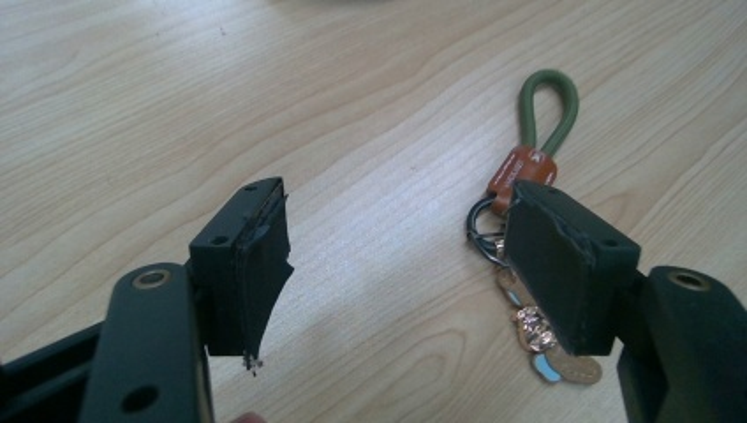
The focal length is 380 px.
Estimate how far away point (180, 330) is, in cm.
6.0
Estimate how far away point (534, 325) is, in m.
0.162
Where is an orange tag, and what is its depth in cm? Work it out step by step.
Pixel: (527, 164)
Edges: (489, 193), (549, 155)
Span in pixels = √((549 − 489)² + (193 − 155)²) = 71 px
True span ≈ 3.6 cm
Depth = focal length × true span / span in pixels = 380 × 3.6 / 71 = 19.3 cm
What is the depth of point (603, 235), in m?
0.077
